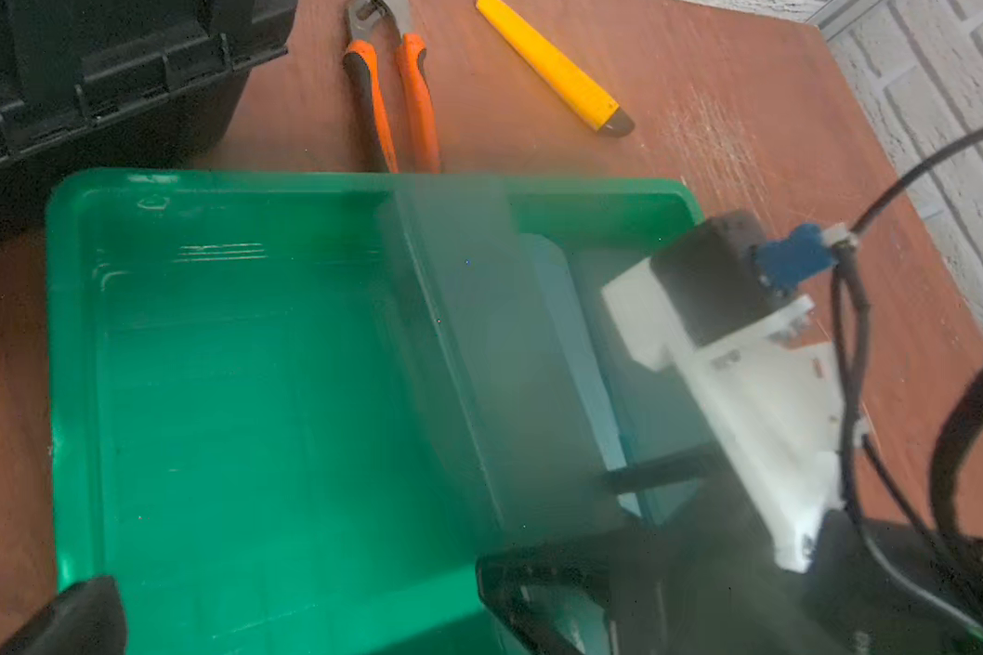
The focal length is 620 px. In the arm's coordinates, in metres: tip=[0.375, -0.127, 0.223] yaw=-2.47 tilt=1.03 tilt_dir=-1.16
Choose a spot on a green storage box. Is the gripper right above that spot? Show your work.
Green storage box: at (284, 521)
Where the gripper would land: (221, 607)
Offset right in the image ≈ 0.023 m
Offset up in the image ≈ 0.032 m
Image right, in the arm's axes = (cos(yaw), sin(yaw)) = (cos(-2.47), sin(-2.47)) = (-0.783, -0.622)
Image up, in the arm's axes = (-sin(yaw), cos(yaw)) = (0.622, -0.783)
Move = offset right * image right + offset up * image up = 0.023 * (-0.783, -0.622) + 0.032 * (0.622, -0.783) = (0.002, -0.039) m
New position = tip + move = (0.375, -0.127) + (0.002, -0.039) = (0.377, -0.166) m
Length of the move = sqrt(0.002^2 + (-0.039)^2) = 0.039 m
Lined up (within 0.02 m)? 0.039 >= 0.02, so no
